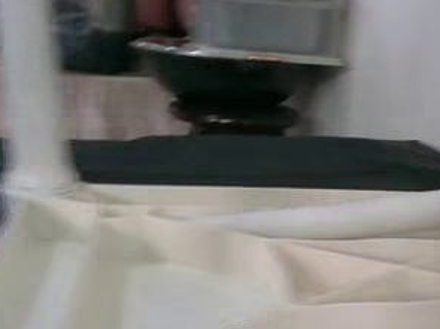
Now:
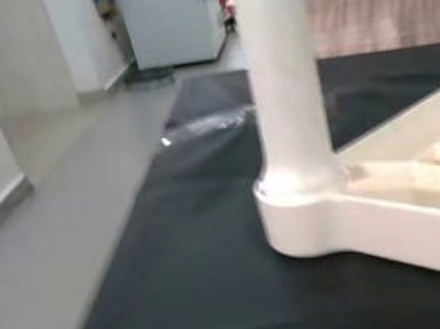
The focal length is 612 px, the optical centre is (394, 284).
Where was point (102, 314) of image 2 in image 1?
out of view
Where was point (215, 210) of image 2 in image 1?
out of view
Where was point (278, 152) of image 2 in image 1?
out of view
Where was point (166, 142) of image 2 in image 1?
out of view
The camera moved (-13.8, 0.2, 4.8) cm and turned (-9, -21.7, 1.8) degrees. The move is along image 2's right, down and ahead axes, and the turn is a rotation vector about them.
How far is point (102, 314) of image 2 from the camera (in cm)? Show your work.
Match in image 1: out of view, so can't triangulate
Depth ≈ 29.0 cm
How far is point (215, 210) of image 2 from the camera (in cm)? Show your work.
Match in image 1: out of view, so can't triangulate
Depth ≈ 37.3 cm
